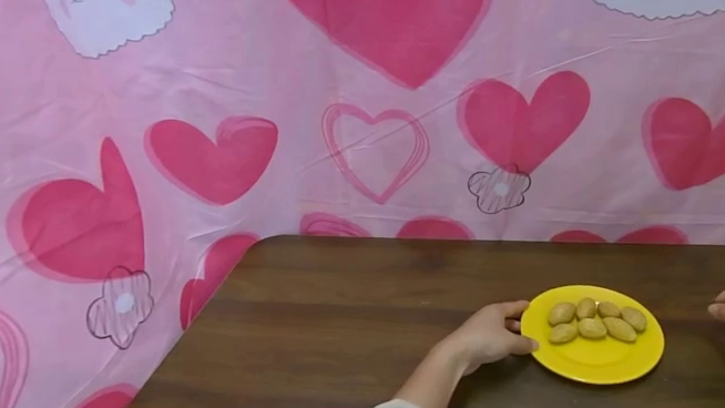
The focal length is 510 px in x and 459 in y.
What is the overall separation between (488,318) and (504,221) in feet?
0.734

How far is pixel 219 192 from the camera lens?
69.8 cm

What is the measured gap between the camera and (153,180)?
2.061 feet

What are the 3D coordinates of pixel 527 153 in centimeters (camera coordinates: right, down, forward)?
(20.6, -7.0, 61.9)

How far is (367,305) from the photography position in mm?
647

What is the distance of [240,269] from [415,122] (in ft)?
1.107

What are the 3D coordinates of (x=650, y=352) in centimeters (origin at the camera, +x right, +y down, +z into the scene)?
(29.5, 17.0, 49.1)

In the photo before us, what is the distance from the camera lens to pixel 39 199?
1.517 feet

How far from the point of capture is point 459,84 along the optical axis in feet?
1.937

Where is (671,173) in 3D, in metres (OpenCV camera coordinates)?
(0.372, -0.041, 0.570)

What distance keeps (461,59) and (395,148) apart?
6.33 inches

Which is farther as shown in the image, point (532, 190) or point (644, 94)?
point (532, 190)

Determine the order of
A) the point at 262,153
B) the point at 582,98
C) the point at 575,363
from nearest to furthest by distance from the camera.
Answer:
the point at 575,363 → the point at 582,98 → the point at 262,153

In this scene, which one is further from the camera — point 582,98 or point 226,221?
point 226,221

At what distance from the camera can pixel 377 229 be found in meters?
0.762

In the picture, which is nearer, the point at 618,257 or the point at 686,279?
the point at 686,279

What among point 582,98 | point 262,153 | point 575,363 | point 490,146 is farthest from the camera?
point 262,153

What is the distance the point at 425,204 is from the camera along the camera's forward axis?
0.707m

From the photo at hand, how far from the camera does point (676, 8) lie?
0.470 meters

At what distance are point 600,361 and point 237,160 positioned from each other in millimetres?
498

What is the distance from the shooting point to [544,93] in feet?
1.865

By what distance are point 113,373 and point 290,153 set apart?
34.2 cm

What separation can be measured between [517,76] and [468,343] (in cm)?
32.9
